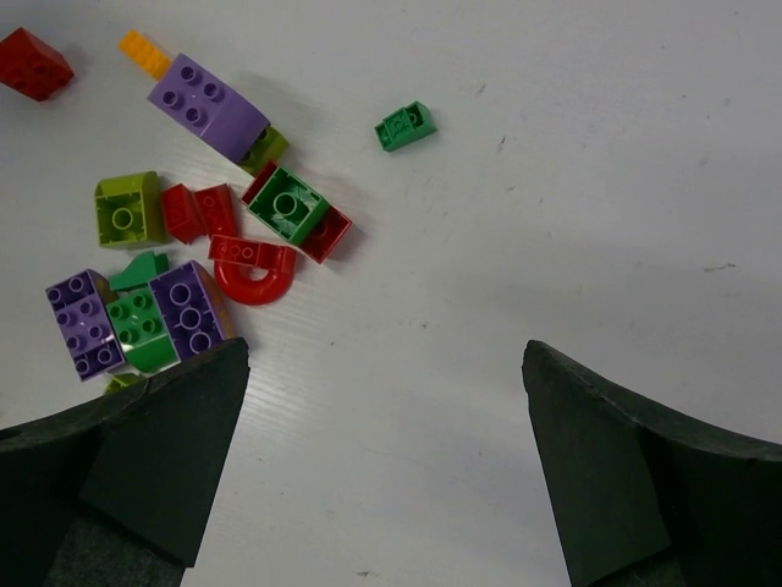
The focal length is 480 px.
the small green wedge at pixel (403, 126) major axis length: 35 millimetres
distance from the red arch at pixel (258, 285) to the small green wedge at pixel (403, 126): 131 millimetres
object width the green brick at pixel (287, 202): 36 millimetres
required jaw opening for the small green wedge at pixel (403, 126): 20 millimetres
